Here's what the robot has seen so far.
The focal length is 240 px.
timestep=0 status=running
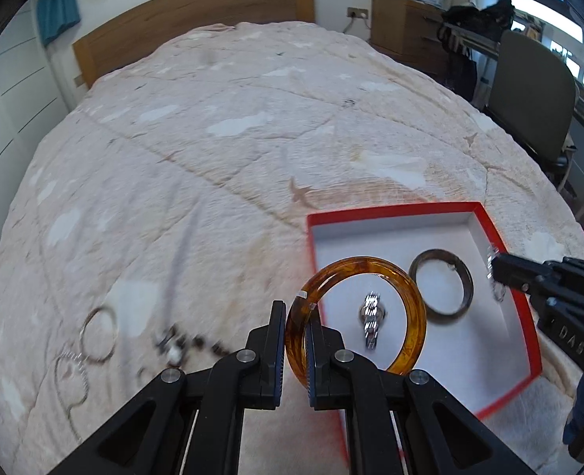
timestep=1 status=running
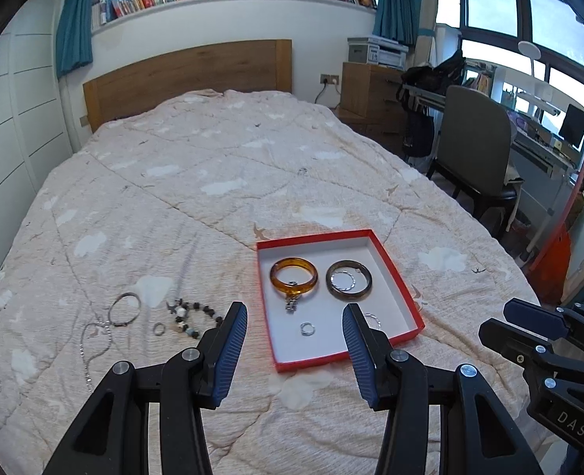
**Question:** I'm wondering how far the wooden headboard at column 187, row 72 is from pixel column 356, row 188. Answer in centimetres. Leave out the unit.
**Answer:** 150.3

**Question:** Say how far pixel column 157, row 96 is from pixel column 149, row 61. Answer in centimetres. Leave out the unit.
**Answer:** 29.5

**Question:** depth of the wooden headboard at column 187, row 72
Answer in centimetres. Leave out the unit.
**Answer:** 126.8

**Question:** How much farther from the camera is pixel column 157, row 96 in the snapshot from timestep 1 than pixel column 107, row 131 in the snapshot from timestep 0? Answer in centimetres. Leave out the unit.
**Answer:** 82.4

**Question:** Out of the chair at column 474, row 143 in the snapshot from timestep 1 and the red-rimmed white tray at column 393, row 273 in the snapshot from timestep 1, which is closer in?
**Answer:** red-rimmed white tray

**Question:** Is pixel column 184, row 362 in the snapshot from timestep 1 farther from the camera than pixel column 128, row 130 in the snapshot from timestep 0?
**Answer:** no

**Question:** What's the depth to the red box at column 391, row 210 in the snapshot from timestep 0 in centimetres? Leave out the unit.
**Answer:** 21.7

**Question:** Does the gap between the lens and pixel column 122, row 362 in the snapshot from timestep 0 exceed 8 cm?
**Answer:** yes

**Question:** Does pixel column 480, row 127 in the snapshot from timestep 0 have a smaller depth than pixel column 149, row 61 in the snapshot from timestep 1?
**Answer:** yes

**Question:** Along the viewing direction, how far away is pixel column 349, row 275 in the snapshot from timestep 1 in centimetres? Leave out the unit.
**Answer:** 38.6

